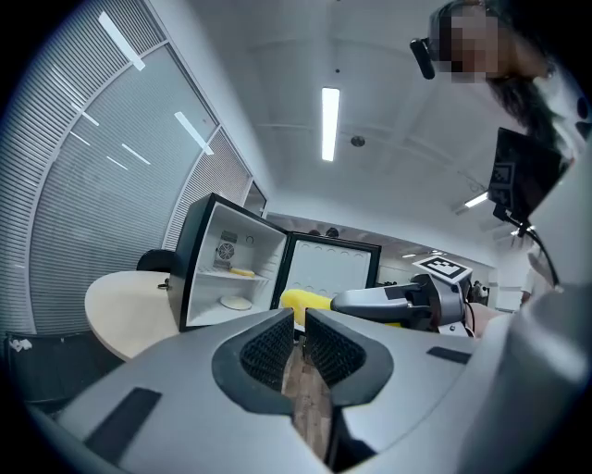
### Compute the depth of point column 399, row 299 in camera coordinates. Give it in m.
Somewhere near 0.111 meters.

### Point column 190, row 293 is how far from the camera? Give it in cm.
About 34.6 centimeters.

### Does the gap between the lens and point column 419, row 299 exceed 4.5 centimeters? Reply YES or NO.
YES

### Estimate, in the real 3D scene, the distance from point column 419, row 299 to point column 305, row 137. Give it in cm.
My estimate is 301.4 centimeters.

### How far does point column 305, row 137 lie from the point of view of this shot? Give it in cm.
236.6 centimeters or so.

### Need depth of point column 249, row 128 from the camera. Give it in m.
Roughly 1.863 meters from the viewpoint.

